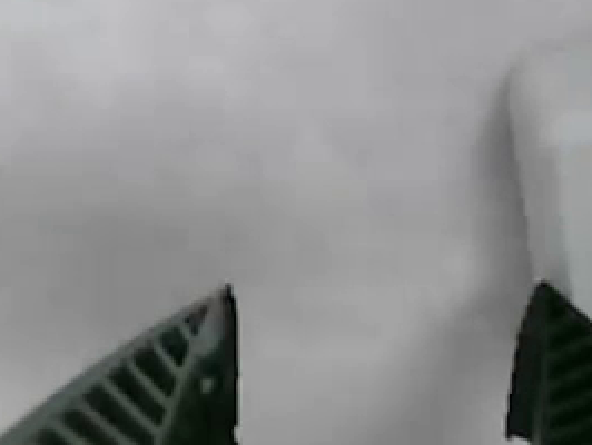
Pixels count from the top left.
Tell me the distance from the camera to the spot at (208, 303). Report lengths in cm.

around 12.0 centimeters

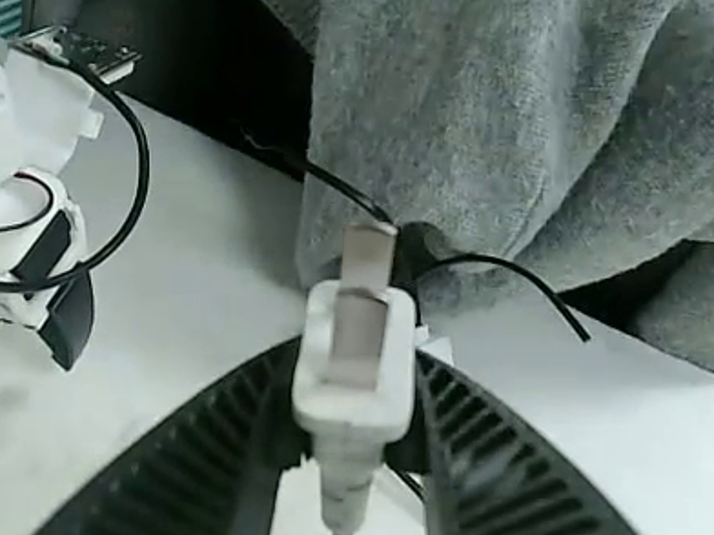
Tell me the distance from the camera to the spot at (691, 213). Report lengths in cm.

around 40.4 centimeters

